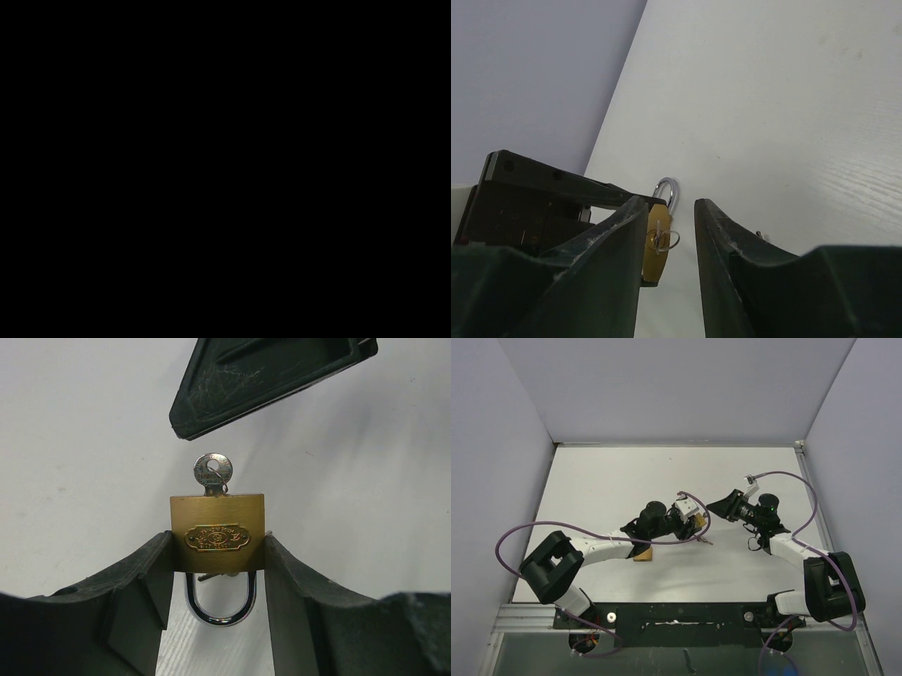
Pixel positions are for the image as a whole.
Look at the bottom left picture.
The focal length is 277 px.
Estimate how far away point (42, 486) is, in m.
0.30
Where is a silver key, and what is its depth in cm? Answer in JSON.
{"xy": [213, 471], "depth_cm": 13.6}
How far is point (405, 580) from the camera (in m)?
0.27
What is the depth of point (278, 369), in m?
0.12
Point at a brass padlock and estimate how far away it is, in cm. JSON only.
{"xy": [218, 532], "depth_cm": 13.5}
